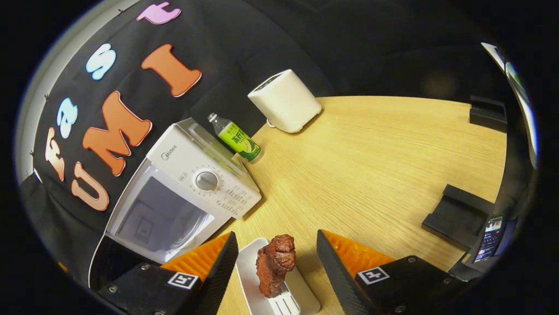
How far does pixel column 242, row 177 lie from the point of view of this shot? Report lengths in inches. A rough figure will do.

Approximately 15 inches.

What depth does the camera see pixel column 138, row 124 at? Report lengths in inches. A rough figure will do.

Approximately 23 inches.

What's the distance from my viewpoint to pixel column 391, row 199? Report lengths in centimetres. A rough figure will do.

Approximately 19 centimetres.

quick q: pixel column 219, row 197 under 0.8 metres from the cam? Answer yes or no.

Yes.

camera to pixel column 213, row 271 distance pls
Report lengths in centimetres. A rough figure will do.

Approximately 8 centimetres.

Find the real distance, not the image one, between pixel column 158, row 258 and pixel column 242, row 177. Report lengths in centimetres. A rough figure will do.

Approximately 39 centimetres.

